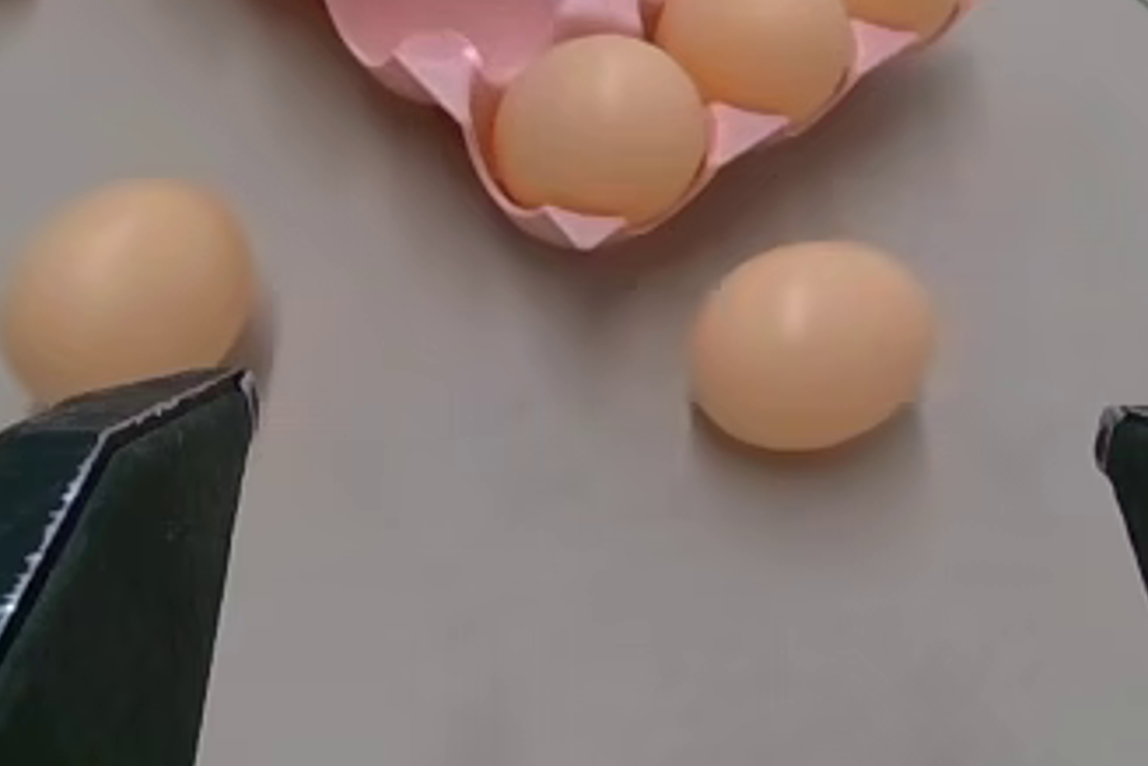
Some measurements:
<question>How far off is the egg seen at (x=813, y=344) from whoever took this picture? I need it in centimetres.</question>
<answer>24.3 centimetres, roughly.</answer>
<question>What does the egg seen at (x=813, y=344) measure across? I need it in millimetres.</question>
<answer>It's about 43 millimetres across.</answer>
